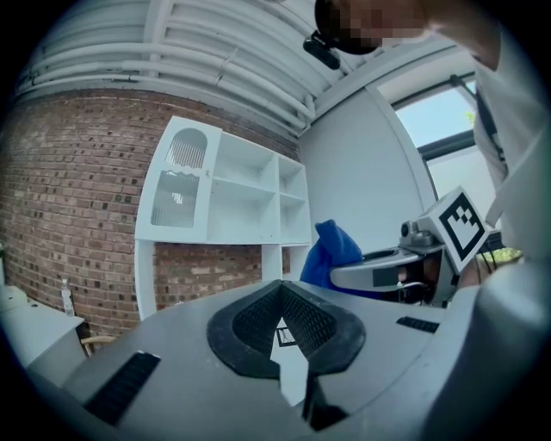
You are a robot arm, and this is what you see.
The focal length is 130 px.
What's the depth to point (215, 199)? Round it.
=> The camera is 79 centimetres from point (215, 199).
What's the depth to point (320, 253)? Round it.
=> The camera is 15 centimetres from point (320, 253).
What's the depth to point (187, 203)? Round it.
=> The camera is 49 centimetres from point (187, 203).
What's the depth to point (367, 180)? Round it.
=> The camera is 94 centimetres from point (367, 180).
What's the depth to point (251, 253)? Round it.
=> The camera is 96 centimetres from point (251, 253).
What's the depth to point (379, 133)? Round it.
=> The camera is 83 centimetres from point (379, 133).
